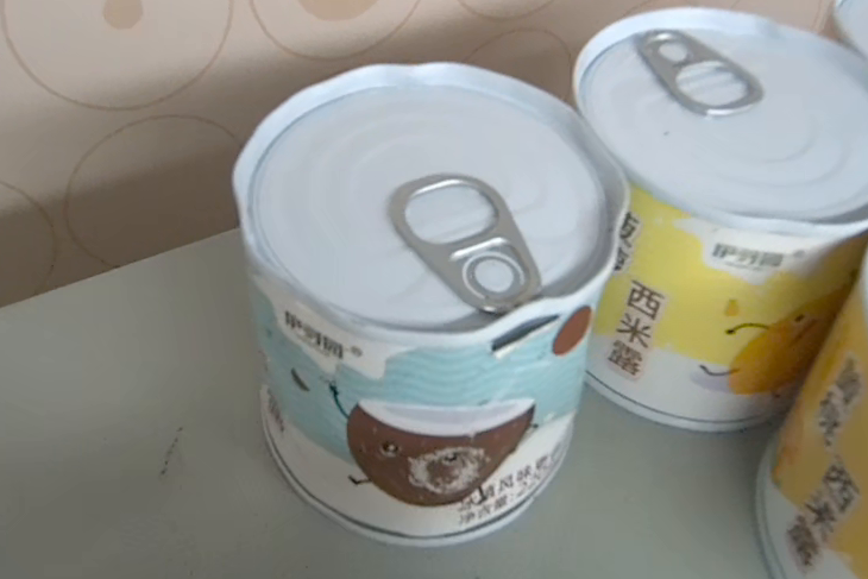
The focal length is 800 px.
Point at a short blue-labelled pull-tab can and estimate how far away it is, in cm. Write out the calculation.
Position in the image: (426, 326)
Edges: (248, 264), (588, 339)
Apparent size = sqrt((588 - 248)^2 + (339 - 264)^2) = 348 px
Real size ≈ 6.0 cm
Distance from the camera = focal length * real size / apparent size = 800 * 6.0 / 348 = 13.8 cm
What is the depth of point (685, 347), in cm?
17.3
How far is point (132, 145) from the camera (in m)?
0.421
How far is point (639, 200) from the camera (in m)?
0.159
